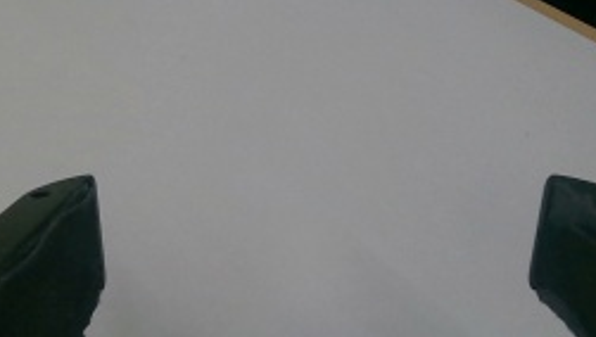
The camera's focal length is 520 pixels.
How far does the camera sit from point (150, 43)?
230 mm
Work out which of point (476, 119) and point (129, 240) is closer to the camera.
point (129, 240)
How distant is point (200, 285) from point (150, 43)?
128 mm
How far is point (70, 212) from me, looking through this camera?
80 mm
